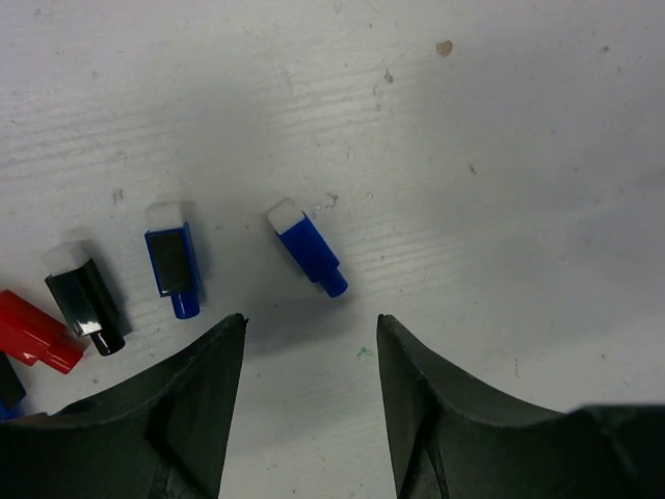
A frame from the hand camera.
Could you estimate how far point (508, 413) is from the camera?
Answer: about 0.07 meters
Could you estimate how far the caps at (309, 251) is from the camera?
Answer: about 0.15 meters
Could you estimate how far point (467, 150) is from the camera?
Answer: about 0.16 meters
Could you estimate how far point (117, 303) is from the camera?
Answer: about 0.15 meters
